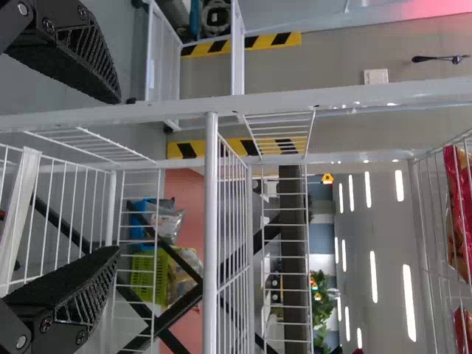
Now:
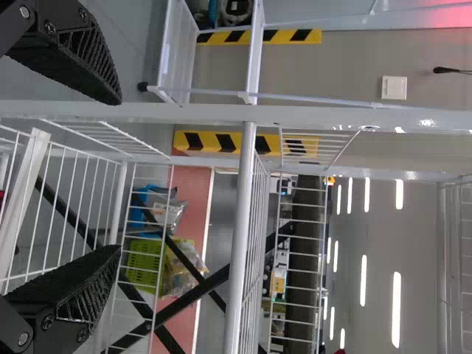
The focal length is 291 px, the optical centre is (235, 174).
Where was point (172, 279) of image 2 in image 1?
[176, 288]
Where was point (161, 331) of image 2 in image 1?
[164, 334]
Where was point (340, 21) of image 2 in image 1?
[317, 22]
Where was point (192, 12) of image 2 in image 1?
[174, 28]
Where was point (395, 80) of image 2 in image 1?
[377, 73]
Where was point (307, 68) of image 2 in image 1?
[291, 70]
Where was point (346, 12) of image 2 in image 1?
[322, 13]
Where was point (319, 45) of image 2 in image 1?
[299, 46]
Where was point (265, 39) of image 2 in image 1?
[246, 46]
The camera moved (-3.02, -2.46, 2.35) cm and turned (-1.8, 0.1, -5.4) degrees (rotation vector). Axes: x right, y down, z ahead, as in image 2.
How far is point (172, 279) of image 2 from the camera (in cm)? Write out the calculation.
In image 1: (176, 288)
Lens distortion: small
With the camera's turn undone = (176, 288) rotated by (1.8, -0.1, 5.4) degrees = (166, 272)
Shift in y = 272 − 279 = -7 px, too small to triangulate
Estimated depth ≈ 120.0 cm
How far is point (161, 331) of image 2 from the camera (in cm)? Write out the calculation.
In image 1: (164, 334)
Lens distortion: small
With the camera's turn undone = (164, 334) rotated by (1.8, -0.1, 5.4) degrees = (151, 315)
Shift in y = 315 − 331 = -16 px
Pixels from centre = 315 − 174 = 141 px
Depth = (focal length × move down − pixels from centre × move ahead) ÷ shift = (291 × (-2.46) − 141 × 2.35) ÷ (-16) = (-715.86 − 331.35) ÷ (-16) = -1047.21 ÷ (-16) = 65.5 cm
